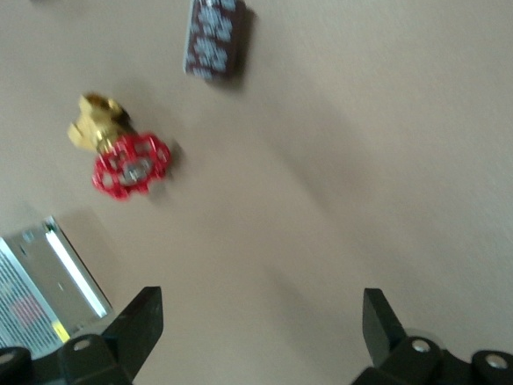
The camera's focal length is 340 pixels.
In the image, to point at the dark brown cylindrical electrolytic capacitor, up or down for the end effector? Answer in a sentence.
The gripper should go up.
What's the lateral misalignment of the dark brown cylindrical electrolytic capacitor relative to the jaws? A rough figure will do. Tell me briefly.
From here, 0.03 m to the left.
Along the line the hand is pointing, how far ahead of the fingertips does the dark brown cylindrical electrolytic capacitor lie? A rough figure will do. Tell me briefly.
Still 0.03 m.
